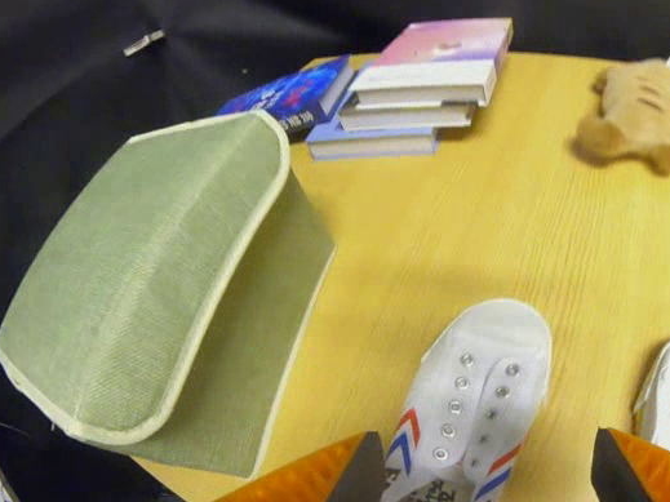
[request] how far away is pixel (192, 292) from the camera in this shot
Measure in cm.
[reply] 27.8 cm
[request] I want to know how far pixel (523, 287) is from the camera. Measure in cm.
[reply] 32.6 cm
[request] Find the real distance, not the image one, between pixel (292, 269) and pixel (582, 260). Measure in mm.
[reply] 258 mm
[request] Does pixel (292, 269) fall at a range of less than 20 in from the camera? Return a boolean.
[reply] True
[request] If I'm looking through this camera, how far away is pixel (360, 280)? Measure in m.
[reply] 0.410 m
